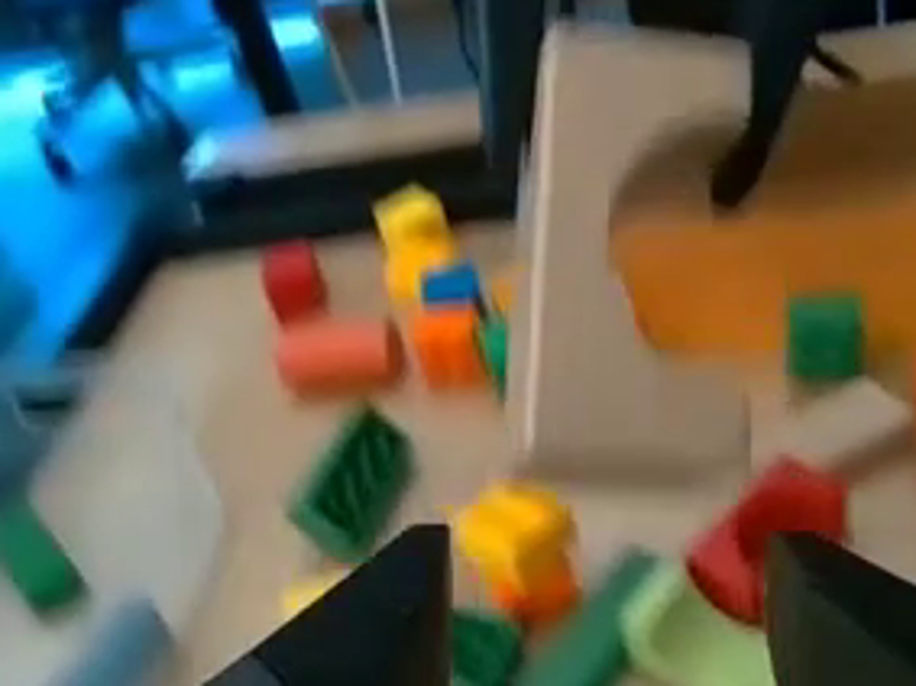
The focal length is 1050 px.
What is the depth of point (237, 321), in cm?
61.7
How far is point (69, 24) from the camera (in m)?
3.126
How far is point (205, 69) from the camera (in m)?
3.287
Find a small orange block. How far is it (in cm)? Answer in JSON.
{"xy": [448, 325], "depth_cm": 51.1}
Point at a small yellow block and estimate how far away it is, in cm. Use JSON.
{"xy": [513, 532], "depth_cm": 38.4}
